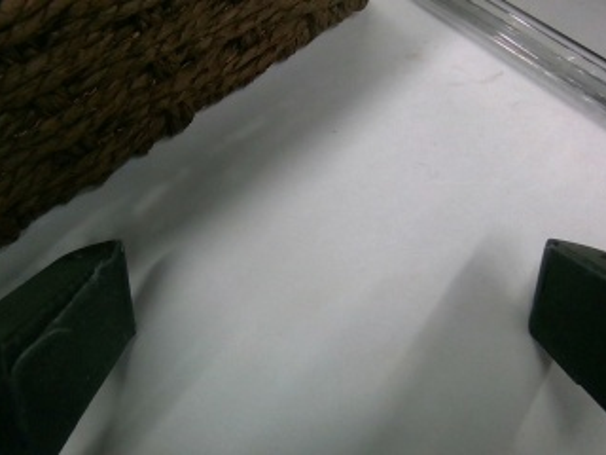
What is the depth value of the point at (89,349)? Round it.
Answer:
7 centimetres
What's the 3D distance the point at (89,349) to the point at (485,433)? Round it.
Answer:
8 centimetres
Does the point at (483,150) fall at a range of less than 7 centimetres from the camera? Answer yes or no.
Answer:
No
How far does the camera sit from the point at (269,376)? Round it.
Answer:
9 centimetres
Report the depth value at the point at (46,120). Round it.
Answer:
9 centimetres
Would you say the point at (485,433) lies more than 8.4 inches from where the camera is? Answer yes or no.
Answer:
No
